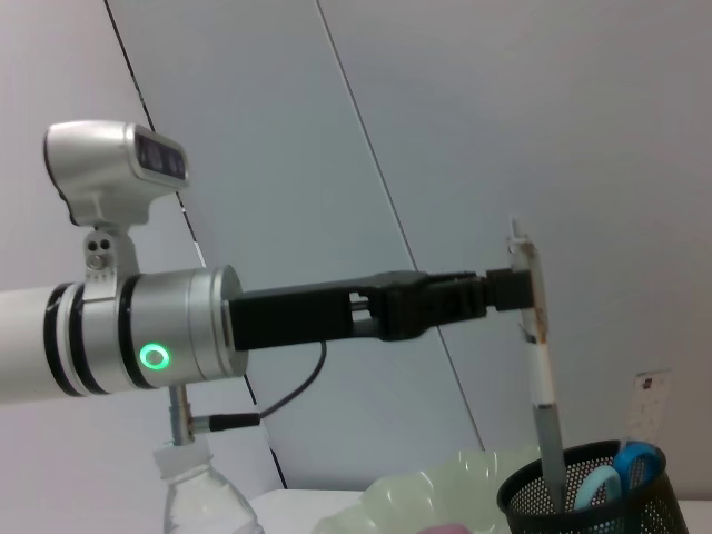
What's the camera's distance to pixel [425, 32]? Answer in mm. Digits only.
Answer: 549
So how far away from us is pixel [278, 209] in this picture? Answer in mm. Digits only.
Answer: 768
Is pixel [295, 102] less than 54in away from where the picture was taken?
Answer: Yes
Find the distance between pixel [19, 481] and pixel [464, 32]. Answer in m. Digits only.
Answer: 0.67
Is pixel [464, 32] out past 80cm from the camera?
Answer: No
